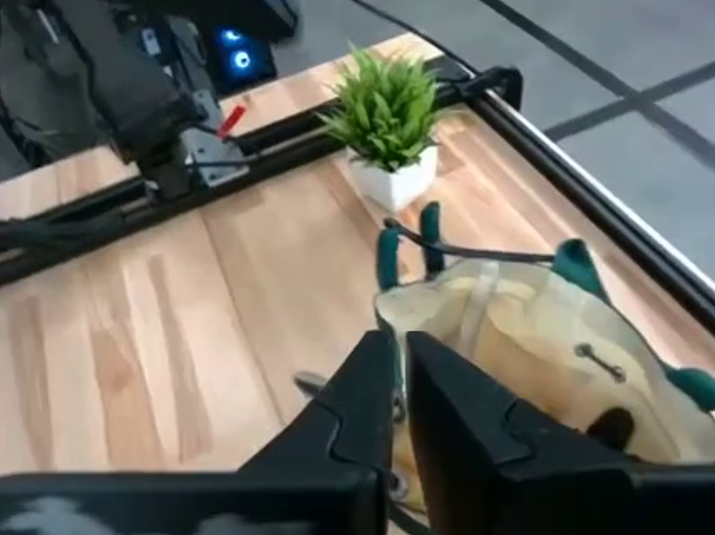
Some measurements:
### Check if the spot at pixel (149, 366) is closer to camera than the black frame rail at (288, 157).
yes

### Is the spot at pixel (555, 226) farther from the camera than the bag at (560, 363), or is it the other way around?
the spot at pixel (555, 226)

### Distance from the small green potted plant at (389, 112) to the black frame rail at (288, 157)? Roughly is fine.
182 mm

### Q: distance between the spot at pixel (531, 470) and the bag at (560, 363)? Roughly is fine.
305 mm

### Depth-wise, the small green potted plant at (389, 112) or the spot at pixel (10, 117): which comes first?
the small green potted plant at (389, 112)

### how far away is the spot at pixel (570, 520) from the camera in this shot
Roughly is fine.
43 mm

